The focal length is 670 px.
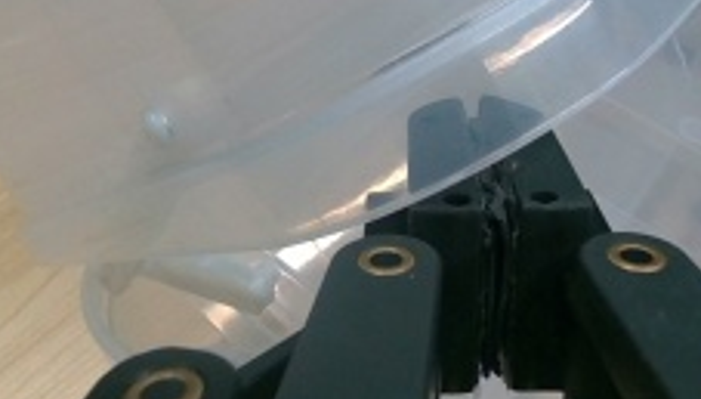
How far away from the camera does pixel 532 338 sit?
0.09 m

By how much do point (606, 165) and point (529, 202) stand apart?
335mm

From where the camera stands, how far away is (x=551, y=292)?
0.08 metres

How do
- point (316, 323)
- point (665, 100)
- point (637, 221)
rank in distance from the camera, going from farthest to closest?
point (665, 100)
point (637, 221)
point (316, 323)

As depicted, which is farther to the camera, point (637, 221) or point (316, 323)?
point (637, 221)

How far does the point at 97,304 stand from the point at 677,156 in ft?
1.11

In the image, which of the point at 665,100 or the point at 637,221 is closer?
the point at 637,221

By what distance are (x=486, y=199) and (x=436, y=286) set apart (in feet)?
0.07

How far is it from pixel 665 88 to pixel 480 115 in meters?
0.40

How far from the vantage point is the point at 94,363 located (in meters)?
0.30

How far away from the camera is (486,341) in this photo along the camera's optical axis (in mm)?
91

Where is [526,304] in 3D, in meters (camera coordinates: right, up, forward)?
(0.023, -0.014, 0.085)

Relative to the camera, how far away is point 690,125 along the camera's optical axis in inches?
16.53

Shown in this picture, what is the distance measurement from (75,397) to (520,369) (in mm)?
249

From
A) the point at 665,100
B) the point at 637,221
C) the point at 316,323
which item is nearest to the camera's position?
the point at 316,323

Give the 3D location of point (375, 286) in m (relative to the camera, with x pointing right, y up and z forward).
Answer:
(0.003, -0.009, 0.074)

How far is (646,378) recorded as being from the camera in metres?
0.06

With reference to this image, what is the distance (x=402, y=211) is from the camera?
0.302ft

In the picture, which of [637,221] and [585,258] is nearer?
[585,258]

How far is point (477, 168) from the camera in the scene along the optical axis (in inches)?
3.67

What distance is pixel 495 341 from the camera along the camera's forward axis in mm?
92

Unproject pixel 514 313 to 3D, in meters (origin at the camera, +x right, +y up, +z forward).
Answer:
(0.021, -0.015, 0.086)
